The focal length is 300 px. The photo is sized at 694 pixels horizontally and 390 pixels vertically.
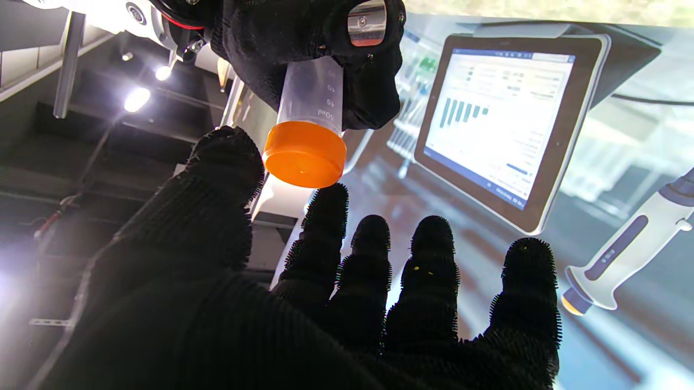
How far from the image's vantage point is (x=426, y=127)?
826mm

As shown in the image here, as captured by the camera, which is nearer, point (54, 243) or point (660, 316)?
point (660, 316)

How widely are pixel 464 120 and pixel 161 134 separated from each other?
13.427 feet

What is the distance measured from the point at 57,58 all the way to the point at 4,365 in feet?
11.914

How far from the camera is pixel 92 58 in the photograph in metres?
3.491

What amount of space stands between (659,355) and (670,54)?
17.70 inches

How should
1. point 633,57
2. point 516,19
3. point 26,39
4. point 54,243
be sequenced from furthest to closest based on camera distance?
point 54,243 → point 26,39 → point 516,19 → point 633,57

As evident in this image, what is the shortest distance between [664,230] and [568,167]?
16.2cm

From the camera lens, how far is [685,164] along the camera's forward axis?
1.351 ft

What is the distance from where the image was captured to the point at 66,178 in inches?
116.74

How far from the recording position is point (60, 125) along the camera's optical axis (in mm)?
3382

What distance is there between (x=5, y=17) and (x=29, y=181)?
293.4 centimetres

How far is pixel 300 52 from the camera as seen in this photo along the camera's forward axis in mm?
127

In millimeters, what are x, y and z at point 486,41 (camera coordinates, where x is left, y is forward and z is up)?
(-353, 732, 379)

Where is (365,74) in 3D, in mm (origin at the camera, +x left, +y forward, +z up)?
(-10, 142, 57)

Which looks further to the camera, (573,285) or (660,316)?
(573,285)

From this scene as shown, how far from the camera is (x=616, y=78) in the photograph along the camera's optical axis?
1.642 ft

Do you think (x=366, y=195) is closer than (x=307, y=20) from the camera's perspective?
No

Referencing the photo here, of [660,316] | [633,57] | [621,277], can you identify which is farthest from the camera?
[633,57]

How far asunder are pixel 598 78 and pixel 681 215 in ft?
0.874

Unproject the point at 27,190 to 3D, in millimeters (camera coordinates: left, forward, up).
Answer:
(2880, 2649, 32)

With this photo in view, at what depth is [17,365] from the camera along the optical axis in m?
1.570

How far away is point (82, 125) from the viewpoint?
3464 mm
